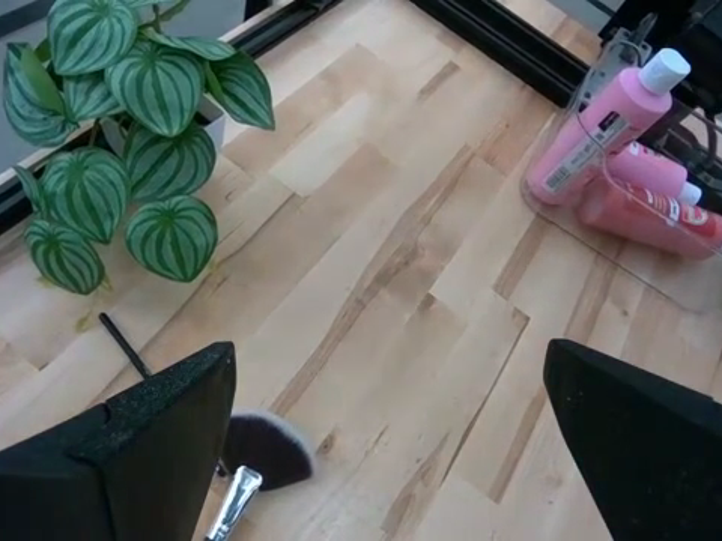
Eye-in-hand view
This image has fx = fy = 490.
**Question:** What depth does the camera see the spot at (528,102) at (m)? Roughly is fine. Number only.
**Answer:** 0.57

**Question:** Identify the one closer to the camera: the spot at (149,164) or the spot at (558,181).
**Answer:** spot at (149,164)

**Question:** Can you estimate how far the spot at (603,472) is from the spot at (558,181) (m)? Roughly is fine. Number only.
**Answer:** 0.43

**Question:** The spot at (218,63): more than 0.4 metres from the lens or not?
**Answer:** no

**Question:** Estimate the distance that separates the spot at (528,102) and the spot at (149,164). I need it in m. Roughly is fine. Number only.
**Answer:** 0.44

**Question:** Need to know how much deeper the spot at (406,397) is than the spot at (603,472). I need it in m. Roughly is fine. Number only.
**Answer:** 0.28

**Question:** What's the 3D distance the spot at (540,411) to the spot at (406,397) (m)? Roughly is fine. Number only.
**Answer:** 0.12

